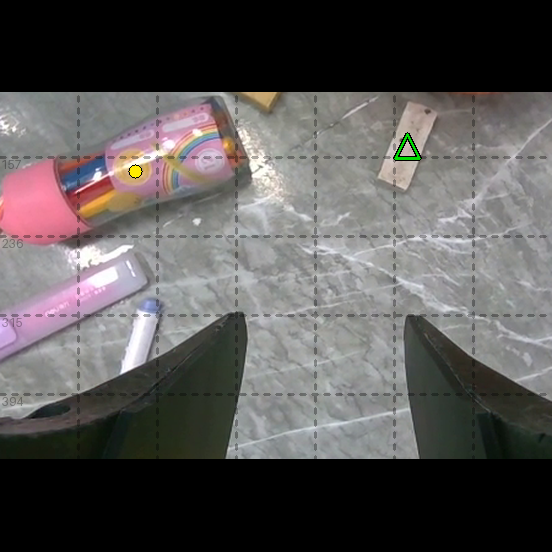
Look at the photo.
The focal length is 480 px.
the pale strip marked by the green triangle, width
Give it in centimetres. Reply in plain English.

About 2.0 cm across.

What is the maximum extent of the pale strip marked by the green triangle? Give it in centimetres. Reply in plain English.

I'd guess 5.5 cm.

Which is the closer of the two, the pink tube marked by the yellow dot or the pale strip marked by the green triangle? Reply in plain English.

The pink tube is in front.

